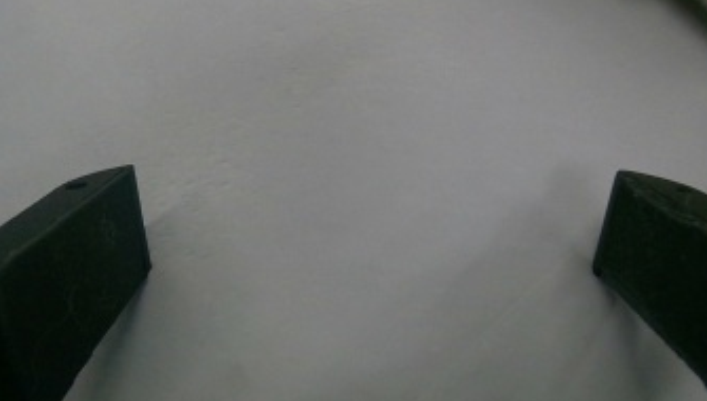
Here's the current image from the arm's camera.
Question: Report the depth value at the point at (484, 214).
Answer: 4.1 inches.

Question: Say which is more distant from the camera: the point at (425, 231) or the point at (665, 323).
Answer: The point at (425, 231).

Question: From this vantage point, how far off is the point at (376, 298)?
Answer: 3.7 inches.

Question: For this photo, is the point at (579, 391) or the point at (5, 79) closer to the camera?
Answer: The point at (579, 391).

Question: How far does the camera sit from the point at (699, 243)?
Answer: 2.5 inches.

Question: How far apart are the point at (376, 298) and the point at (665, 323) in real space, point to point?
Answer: 1.9 inches.

